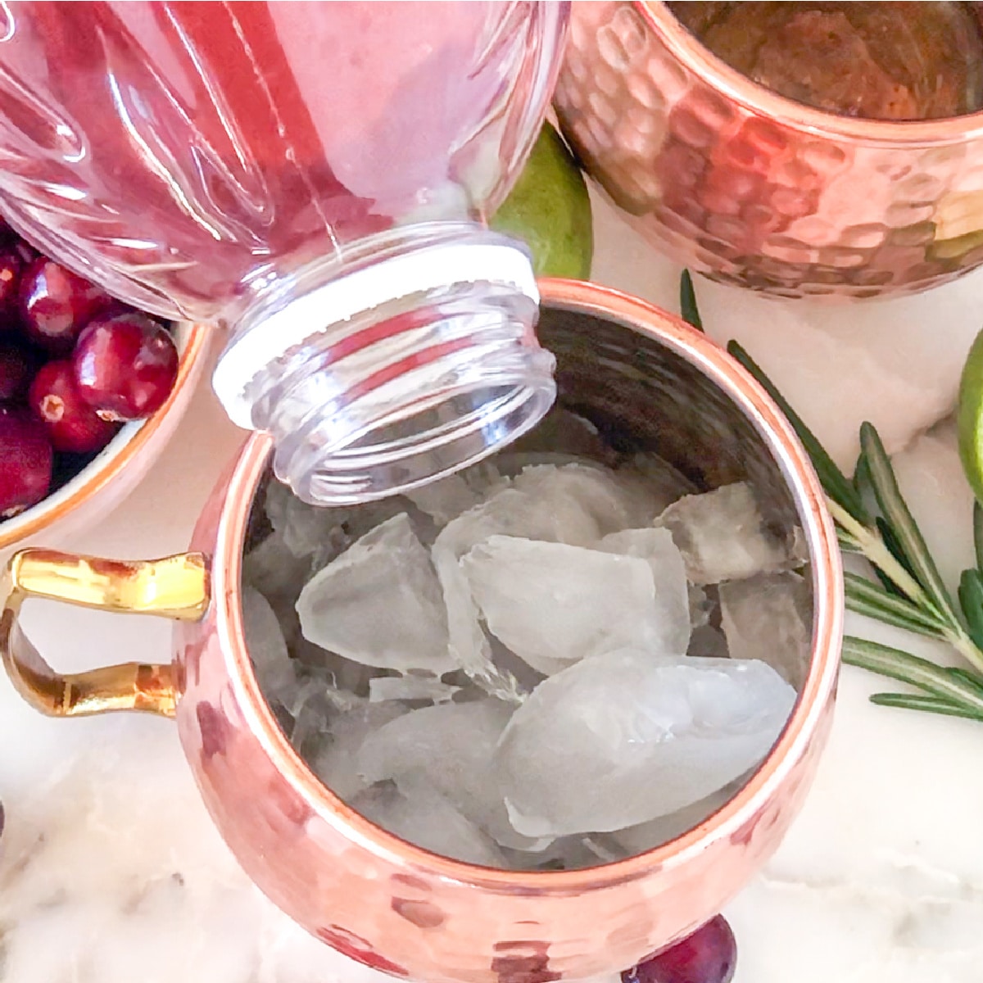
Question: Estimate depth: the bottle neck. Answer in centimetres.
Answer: ~22.7cm

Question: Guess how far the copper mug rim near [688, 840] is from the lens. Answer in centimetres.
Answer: ~22.8cm

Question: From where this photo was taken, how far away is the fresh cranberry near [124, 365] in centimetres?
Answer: ~27.3cm

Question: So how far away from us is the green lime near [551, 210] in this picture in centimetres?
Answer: ~29.7cm

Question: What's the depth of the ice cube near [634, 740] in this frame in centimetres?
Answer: ~25.4cm

